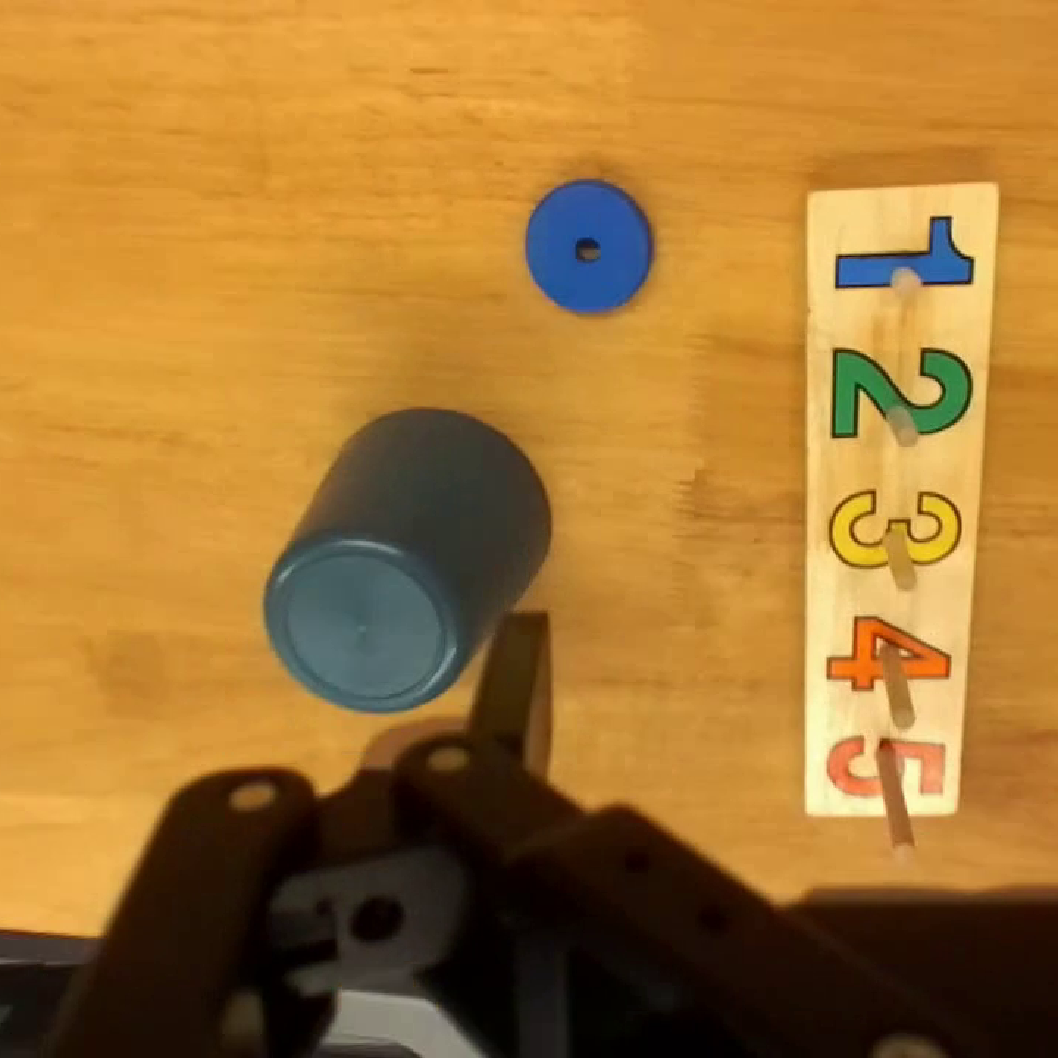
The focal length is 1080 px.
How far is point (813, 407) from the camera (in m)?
0.338
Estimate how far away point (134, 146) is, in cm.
32.7
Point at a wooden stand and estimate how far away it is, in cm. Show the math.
Location: (838, 470)
Edges: (899, 848), (902, 185)
Size in the image = sqrt((902 - 899)^2 + (848 - 185)^2) = 663 px
Real size ≈ 22.4 cm
Depth = focal length * real size / size in the image = 1080 * 22.4 / 663 = 36.5 cm
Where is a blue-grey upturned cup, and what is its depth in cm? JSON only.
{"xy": [415, 545], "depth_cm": 28.3}
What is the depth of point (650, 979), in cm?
8.0
